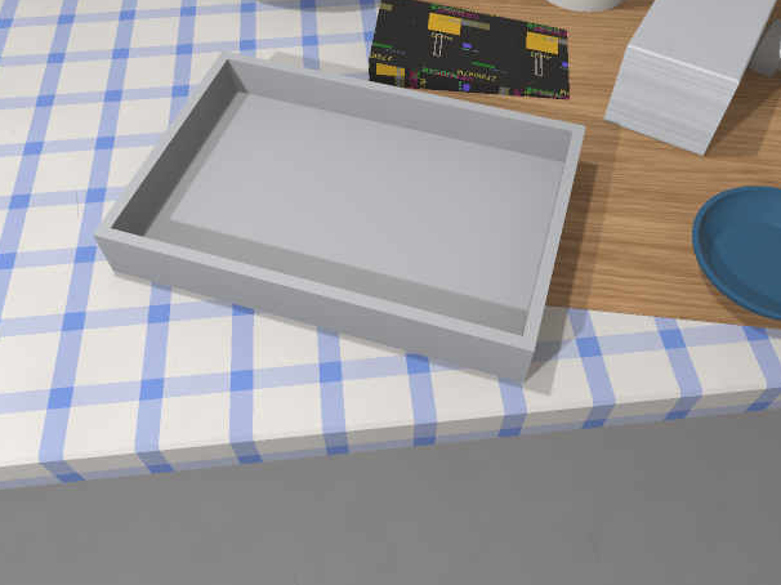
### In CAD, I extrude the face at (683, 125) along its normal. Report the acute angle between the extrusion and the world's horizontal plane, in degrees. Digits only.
0

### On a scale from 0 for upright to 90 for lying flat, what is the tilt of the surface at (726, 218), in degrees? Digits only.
50

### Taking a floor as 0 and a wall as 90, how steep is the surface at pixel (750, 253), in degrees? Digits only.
0

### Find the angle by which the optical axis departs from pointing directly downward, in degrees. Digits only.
34

